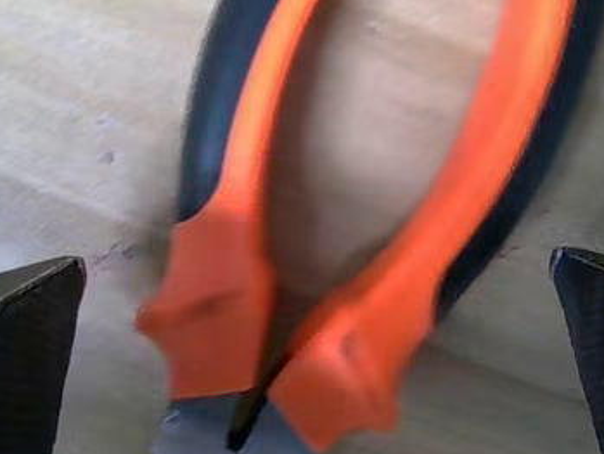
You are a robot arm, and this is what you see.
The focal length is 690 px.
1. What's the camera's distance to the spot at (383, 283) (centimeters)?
10 cm
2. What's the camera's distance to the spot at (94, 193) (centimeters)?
11 cm
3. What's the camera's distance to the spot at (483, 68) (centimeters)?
11 cm
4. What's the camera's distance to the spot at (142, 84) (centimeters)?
11 cm
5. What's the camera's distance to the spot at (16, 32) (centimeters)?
11 cm
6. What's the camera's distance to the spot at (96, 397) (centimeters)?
11 cm
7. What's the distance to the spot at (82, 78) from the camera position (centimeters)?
11 cm
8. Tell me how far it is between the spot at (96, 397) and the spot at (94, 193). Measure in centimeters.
4 cm
